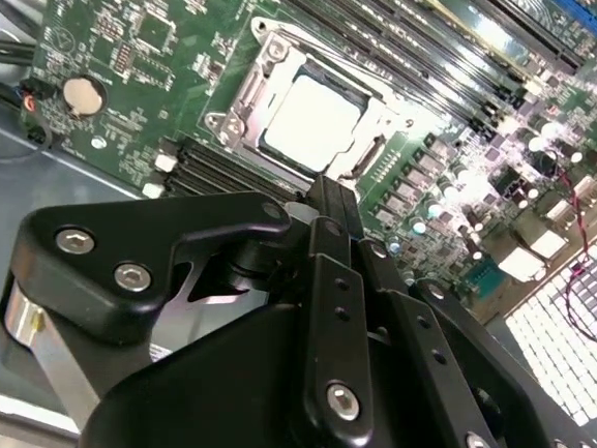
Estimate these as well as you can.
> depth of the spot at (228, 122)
Somewhere near 8.9 in.
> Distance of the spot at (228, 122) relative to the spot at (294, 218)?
Roughly 4.8 in.
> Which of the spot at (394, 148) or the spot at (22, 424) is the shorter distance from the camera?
The spot at (22, 424).
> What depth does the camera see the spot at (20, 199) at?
7.9 in from the camera.
